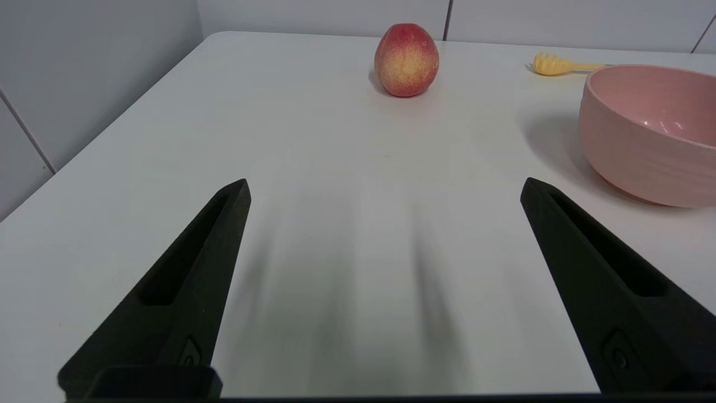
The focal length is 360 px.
The distance from the camera to the point at (9, 146) is 26 cm.
Comparing how far the point at (301, 71) and the point at (346, 304) are from the camera, the nearer is the point at (346, 304).
The point at (476, 328) has a depth from the camera of 20 cm.
The estimated depth of the point at (172, 48) from the camera is 49 cm.
The depth of the point at (462, 372) is 18 cm.
